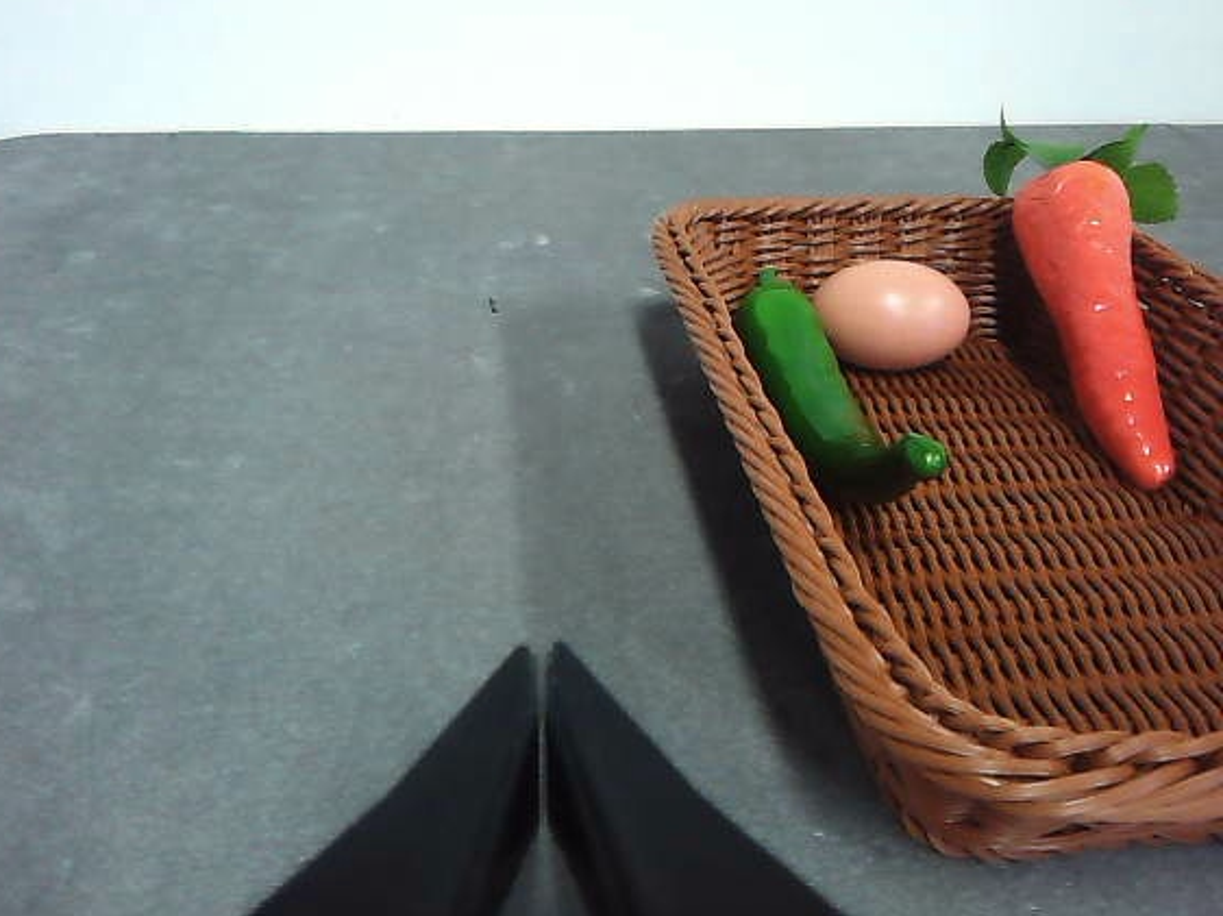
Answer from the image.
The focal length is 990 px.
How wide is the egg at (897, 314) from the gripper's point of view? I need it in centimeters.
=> It's about 5.7cm across.
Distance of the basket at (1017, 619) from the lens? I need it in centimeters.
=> 28.6cm from the camera.
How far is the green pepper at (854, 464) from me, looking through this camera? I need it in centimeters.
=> It's roughly 30.1cm from the lens.
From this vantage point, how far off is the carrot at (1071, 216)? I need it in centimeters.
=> It's roughly 37.5cm from the lens.
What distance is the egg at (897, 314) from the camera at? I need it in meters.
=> Somewhere near 0.380m.
